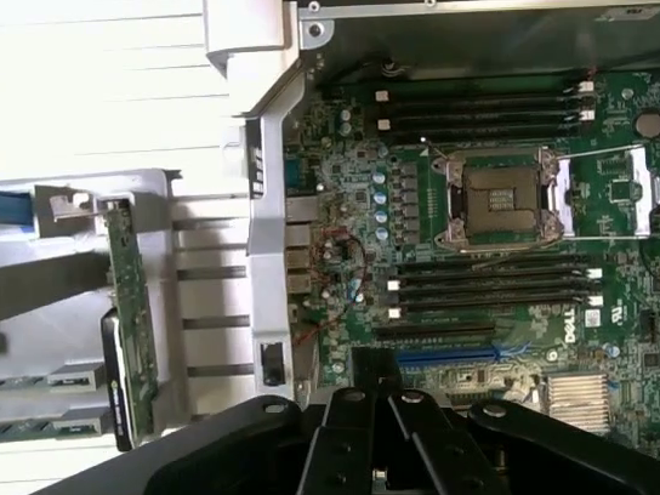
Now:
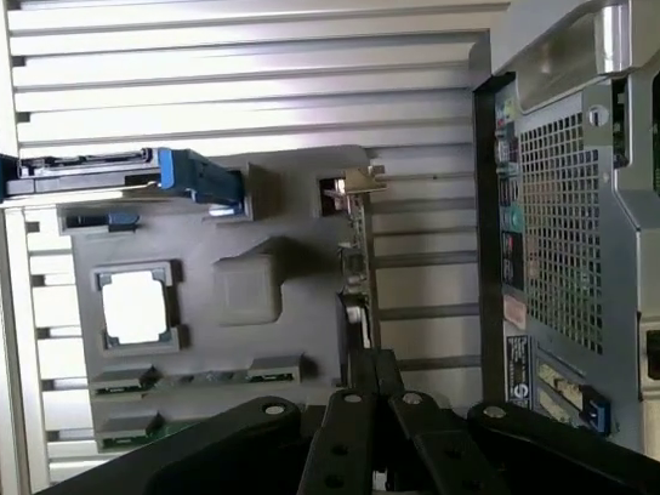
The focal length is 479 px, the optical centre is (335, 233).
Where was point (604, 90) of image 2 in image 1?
[242, 129]
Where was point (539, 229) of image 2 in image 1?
hidden
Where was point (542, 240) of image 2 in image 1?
hidden
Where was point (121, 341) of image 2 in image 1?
out of view
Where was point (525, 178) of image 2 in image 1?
hidden
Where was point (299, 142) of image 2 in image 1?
[106, 165]
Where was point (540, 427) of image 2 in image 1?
on the gripper
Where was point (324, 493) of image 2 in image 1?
on the gripper
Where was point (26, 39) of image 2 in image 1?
out of view
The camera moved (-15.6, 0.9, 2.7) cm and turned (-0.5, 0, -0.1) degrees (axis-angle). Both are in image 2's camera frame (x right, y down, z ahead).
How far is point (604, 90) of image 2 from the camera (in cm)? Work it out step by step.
In image 1: (242, 129)
Lens distortion: small
With the camera's turn undone = (242, 129) rotated by (0.5, 0, 0.1) degrees = (242, 124)
Disparity in x = 242 - 604 = -362 px
Pixels from centre = 242 - 335 = -93 px
Depth = (focal length * move right - pixels from centre * move ahead) / disparity = (479 * (-15.6) - (-93) * 2.7) / (-362) = (-7472.4 - (-251.1)) / (-362) = -7221.3 / (-362) = 19.9 cm
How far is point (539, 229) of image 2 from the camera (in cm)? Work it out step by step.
In image 1: hidden, so can't triangulate
Depth: about 27.2 cm
